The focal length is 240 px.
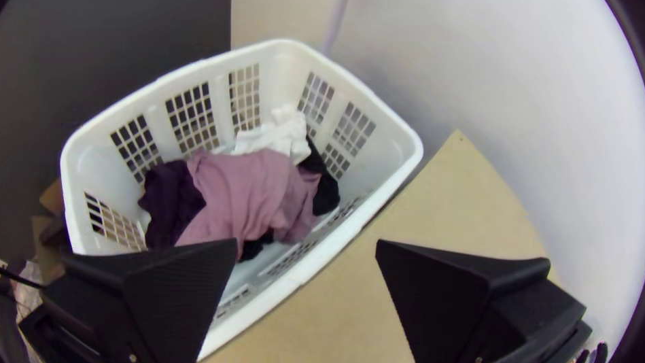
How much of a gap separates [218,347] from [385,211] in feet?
0.85

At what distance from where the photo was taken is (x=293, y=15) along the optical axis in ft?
2.03

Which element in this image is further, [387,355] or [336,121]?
[336,121]

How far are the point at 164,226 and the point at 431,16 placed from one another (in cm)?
69.5

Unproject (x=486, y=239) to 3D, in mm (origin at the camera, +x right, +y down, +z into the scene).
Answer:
(286, 98, 325)

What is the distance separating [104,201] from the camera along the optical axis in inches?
11.20

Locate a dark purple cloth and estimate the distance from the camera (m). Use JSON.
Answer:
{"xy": [168, 194], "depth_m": 0.357}

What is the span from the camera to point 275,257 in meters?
0.46

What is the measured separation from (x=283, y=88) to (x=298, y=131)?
0.399 feet

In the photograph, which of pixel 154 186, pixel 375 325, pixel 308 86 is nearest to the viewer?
pixel 375 325

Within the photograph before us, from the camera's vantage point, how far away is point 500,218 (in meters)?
0.36

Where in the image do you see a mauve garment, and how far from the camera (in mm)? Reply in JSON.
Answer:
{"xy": [251, 185], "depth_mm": 350}

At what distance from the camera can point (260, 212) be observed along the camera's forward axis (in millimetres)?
344

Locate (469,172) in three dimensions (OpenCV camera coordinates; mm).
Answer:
(288, -19, 394)

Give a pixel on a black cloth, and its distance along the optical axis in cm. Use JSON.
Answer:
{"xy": [327, 192], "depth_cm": 54.5}

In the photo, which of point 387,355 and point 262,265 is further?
point 262,265

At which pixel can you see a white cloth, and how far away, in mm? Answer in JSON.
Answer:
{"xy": [285, 134], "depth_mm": 515}

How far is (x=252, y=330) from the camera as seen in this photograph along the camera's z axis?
7.63 inches

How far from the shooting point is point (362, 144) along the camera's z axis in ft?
1.61

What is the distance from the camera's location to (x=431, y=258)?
67 millimetres

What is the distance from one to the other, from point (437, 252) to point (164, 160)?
1.780ft
